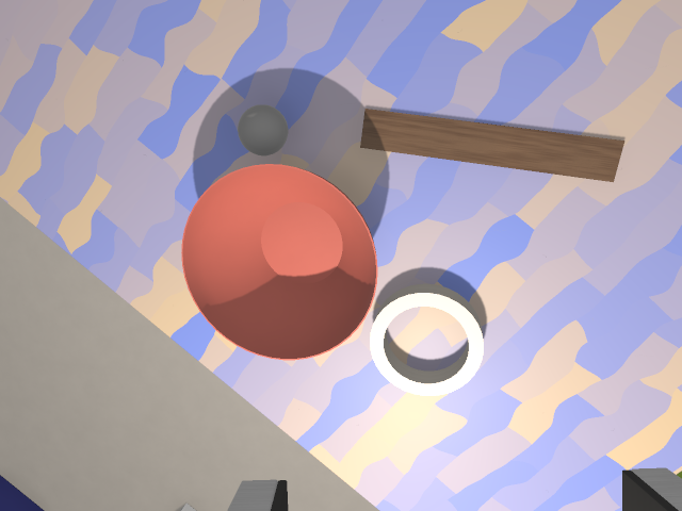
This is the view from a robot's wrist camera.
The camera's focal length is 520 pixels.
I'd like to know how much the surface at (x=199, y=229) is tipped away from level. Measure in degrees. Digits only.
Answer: 70
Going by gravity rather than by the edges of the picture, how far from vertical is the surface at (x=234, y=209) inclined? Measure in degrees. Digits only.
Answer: 33
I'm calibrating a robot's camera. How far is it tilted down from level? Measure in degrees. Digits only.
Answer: 70
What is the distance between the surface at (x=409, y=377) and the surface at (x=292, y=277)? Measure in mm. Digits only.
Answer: 145
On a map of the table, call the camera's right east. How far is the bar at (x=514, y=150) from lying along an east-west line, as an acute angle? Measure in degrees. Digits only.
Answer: 7
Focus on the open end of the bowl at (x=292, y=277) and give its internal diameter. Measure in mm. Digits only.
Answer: 162
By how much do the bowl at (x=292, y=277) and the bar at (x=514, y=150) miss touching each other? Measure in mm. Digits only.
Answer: 51
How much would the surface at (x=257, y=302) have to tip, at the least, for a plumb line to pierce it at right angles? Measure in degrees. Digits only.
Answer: 56
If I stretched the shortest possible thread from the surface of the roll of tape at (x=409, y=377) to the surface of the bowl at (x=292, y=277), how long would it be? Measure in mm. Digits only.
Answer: 32
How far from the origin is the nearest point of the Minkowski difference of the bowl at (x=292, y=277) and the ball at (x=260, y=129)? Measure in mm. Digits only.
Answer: 22
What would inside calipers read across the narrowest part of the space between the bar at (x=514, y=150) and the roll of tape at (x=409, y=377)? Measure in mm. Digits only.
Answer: 113
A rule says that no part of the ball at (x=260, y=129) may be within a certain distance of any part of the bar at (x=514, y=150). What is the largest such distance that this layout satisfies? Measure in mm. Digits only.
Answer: 63
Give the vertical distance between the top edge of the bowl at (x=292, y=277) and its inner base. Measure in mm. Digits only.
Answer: 74
